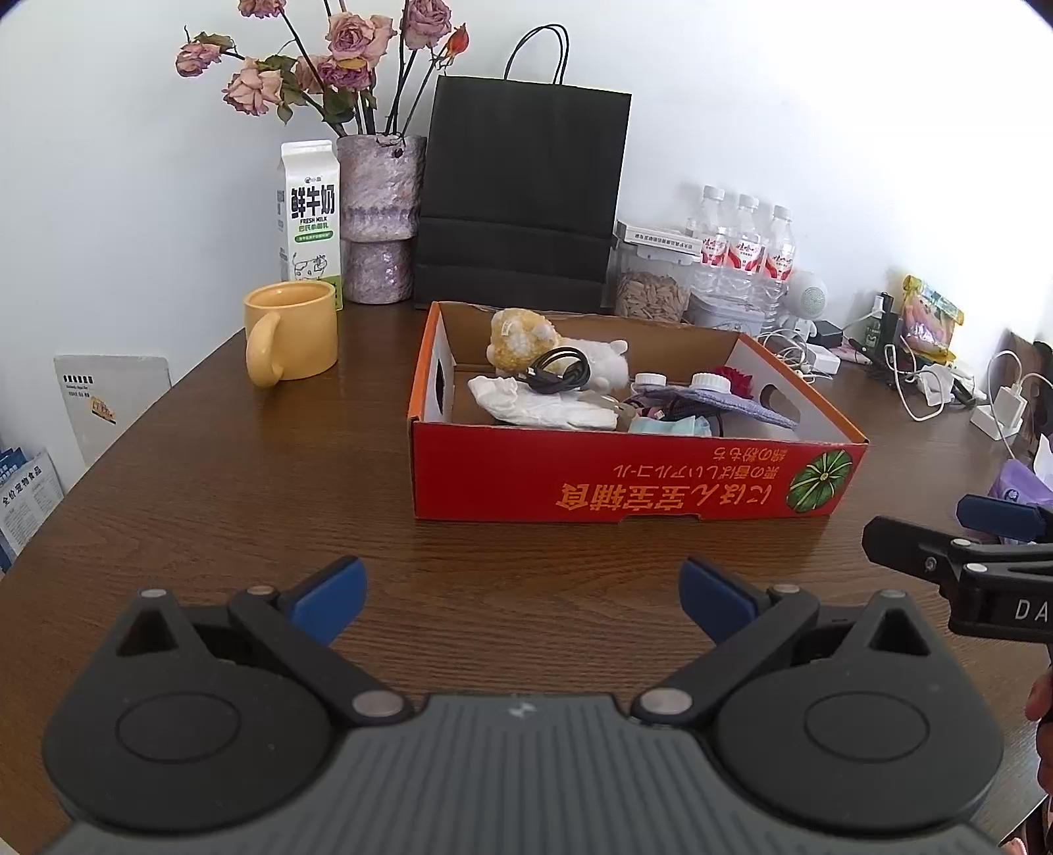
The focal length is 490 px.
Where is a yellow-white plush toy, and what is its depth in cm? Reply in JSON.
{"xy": [527, 339], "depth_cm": 37.6}
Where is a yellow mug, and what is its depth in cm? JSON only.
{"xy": [290, 339], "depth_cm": 41.1}
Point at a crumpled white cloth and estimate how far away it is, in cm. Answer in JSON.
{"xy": [527, 402], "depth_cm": 34.7}
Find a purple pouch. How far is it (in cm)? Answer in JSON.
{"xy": [718, 402], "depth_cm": 31.8}
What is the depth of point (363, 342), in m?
0.53
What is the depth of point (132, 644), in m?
0.06
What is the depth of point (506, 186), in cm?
56.8
